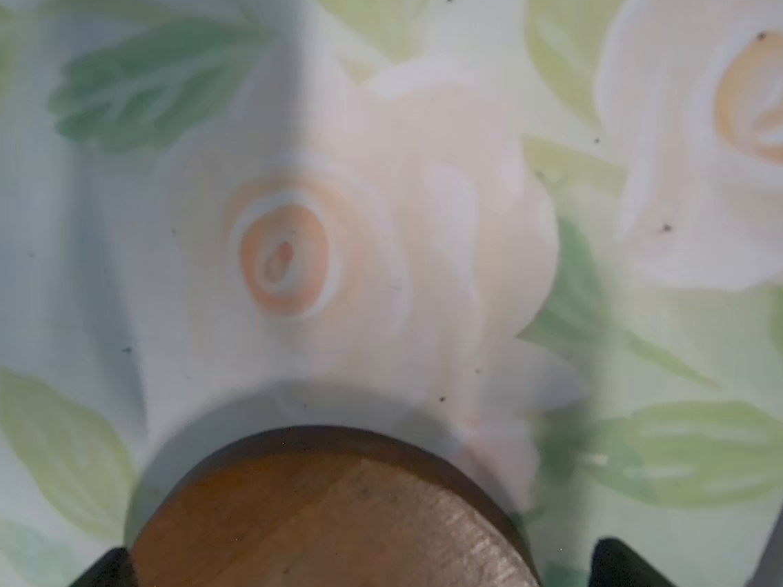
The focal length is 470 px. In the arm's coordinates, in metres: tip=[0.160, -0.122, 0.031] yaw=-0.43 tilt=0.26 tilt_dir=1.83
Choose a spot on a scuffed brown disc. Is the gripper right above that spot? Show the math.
Scuffed brown disc: at (335, 573)
Where the gripper would land: (362, 524)
Error right in the image ≈ -0.007 m
Error up in the image ≈ -0.014 m
Image right, in the arm's axes = (cos(yaw), sin(yaw)) = (cos(-0.43), sin(-0.43)) = (0.909, -0.417)
Image up, in the arm's axes = (-sin(yaw), cos(yaw)) = (0.417, 0.909)
Move = error right × image right + error up × image up = -0.007 × (0.909, -0.417) + (-0.014) × (0.417, 0.909) = (-0.012, -0.010) m
Target = tip + move = (0.160, -0.122) + (-0.012, -0.010) = (0.148, -0.132) m
Distance to move = √((-0.012)² + (-0.010)²) = 0.016 m
Lined up (within 0.02 m)? 0.016 < 0.02, so yes
